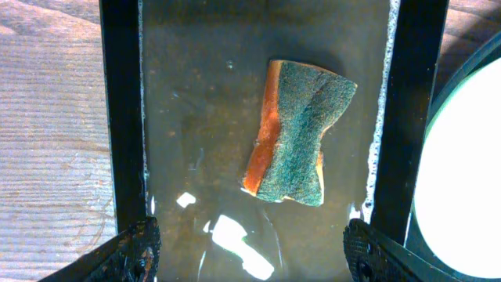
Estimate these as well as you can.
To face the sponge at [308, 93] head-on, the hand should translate 0.035 m to the right and 0.030 m up.
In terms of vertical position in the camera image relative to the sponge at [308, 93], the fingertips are further down.
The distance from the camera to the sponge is 0.156 m.
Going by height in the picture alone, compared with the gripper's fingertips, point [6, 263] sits lower.
